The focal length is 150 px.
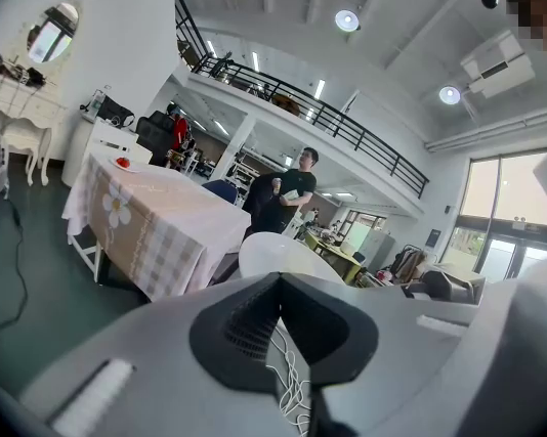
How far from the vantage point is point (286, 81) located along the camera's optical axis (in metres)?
3.464

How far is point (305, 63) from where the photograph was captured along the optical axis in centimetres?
288.9

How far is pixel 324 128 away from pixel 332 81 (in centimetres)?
152.9

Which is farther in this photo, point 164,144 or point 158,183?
point 164,144

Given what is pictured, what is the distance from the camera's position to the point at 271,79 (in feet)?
9.994

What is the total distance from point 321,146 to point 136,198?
350.3 cm

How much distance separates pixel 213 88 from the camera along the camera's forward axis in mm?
2935

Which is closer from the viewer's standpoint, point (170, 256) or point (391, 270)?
point (170, 256)

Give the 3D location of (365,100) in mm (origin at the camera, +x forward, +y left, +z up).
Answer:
(3115, -2521, 3191)

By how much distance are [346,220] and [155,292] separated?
5.785 m

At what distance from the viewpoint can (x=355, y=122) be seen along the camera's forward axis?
10.377 feet

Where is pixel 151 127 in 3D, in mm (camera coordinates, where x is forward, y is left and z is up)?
(1279, 1368, 958)

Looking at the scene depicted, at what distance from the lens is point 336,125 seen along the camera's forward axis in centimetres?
323.1

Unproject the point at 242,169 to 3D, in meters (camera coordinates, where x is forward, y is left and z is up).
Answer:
(3.718, 0.794, 1.225)

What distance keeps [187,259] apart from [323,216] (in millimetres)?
5543

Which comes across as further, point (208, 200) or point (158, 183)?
point (208, 200)

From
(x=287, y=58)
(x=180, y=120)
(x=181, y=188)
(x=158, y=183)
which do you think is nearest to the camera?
(x=158, y=183)

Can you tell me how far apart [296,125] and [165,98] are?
12.317 feet

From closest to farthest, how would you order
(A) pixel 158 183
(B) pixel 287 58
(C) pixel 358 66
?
1. (A) pixel 158 183
2. (C) pixel 358 66
3. (B) pixel 287 58

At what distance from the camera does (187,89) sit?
2.978m

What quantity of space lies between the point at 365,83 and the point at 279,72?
244.9 cm

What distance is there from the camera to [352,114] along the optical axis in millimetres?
3233

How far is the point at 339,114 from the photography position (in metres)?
3.133
